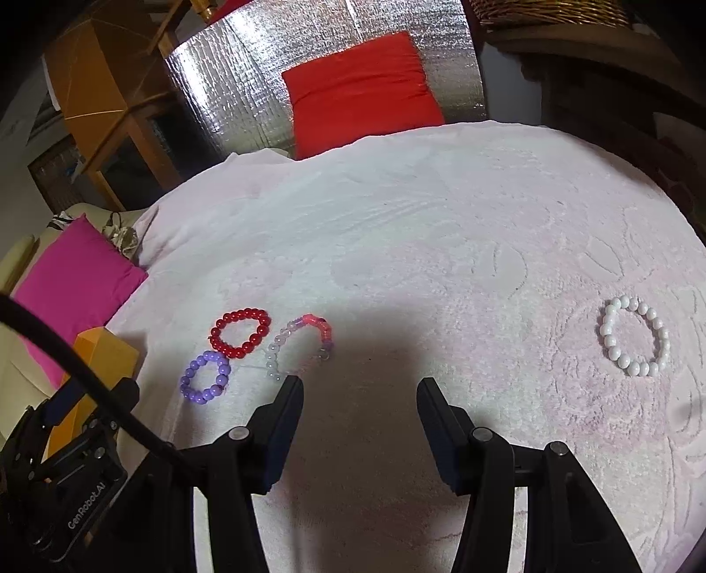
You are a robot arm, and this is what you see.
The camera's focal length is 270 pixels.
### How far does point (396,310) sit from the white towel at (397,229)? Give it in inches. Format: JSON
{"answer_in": 3.7}

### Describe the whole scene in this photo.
Several beaded bracelets lie on a surface covered with a pale cloth, with three grouped on the left and one apart on the right. Black gripper jaws reach in from the bottom edge. Cushions, a shiny silver sheet and some brown furniture are visible around the far side.

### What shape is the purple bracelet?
It is a round ring made of beads.

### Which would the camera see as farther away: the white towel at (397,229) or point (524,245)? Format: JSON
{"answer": "white towel at (397,229)"}

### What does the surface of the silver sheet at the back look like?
Shiny, crinkled and foil-like

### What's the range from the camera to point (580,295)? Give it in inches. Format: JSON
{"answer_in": 5.8}

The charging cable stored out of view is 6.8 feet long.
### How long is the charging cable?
6.8 feet

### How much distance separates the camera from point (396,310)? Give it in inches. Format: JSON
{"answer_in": 7.4}

